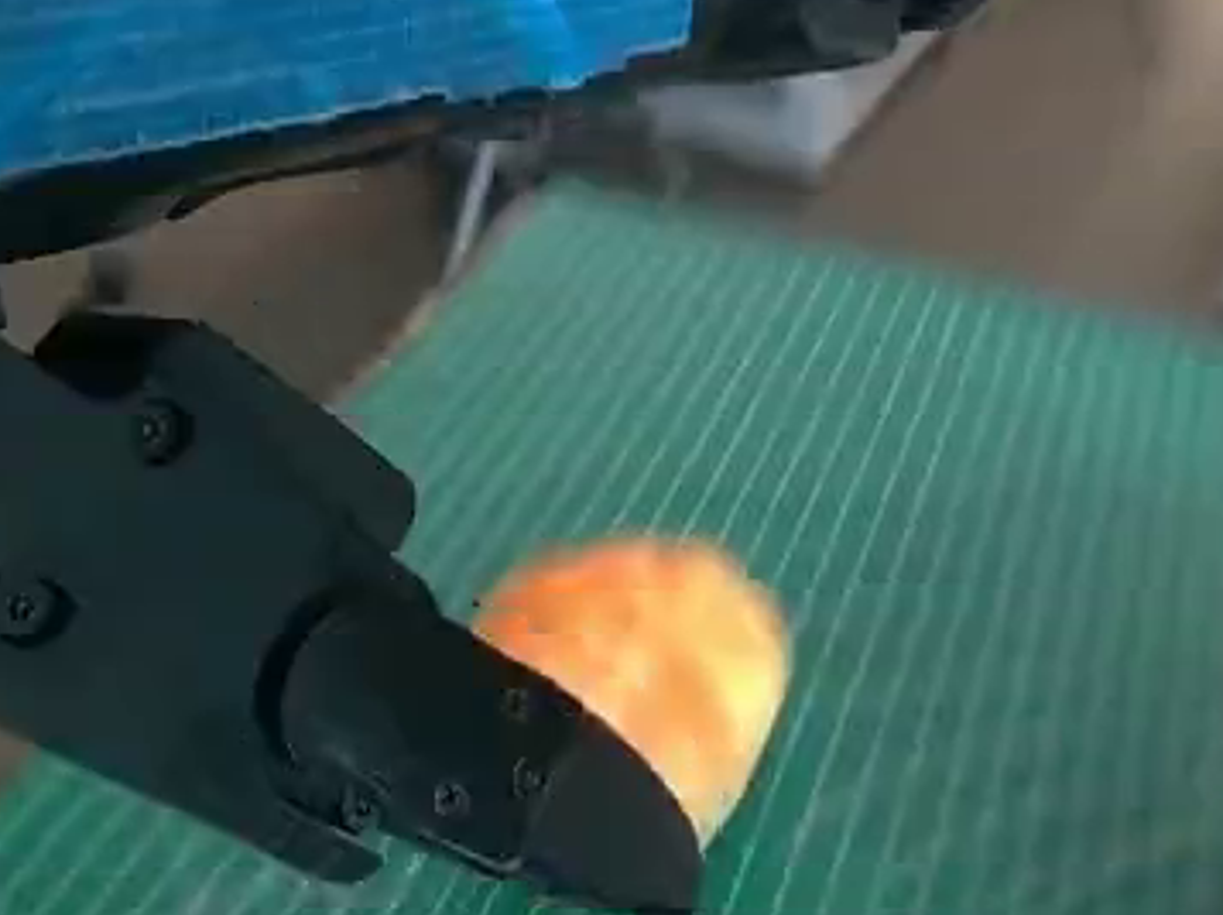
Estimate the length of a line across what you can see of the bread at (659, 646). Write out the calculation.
Real size ≈ 6.5 cm
Opposite edges: (560, 553), (762, 743)
Size in the image = √((762 − 560)² + (743 − 553)²) = 277 px
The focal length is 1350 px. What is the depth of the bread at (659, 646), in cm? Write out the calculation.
Depth = focal length × real size ÷ size in the image = 1350 × 6.5 ÷ 277 = 31.7 cm
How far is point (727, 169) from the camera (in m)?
1.730
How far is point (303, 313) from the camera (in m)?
1.463
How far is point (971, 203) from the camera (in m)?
1.680
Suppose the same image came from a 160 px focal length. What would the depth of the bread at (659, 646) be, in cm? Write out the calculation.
Depth = focal length × real size ÷ size in the image = 160 × 6.5 ÷ 277 = 3.8 cm
